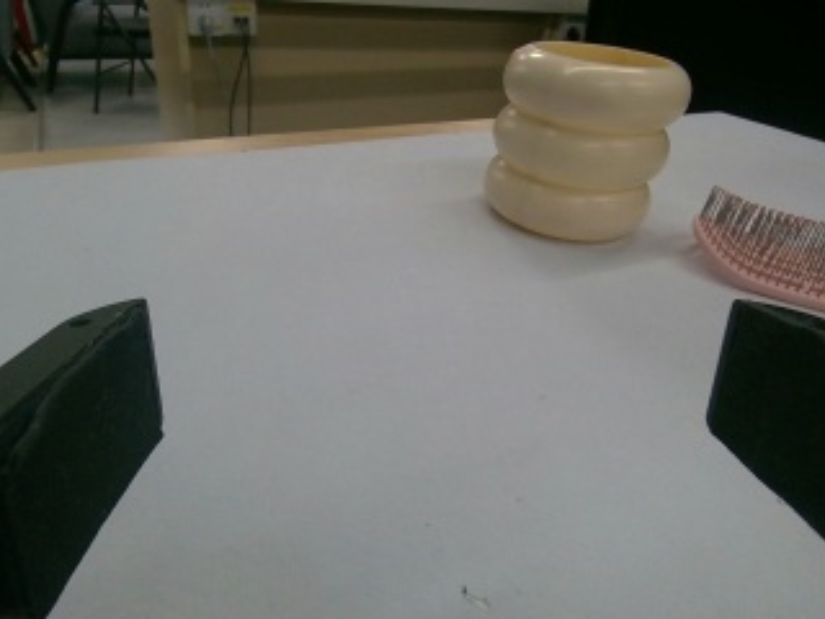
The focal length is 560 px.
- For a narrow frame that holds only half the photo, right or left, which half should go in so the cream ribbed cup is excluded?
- left
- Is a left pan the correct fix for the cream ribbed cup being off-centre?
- no
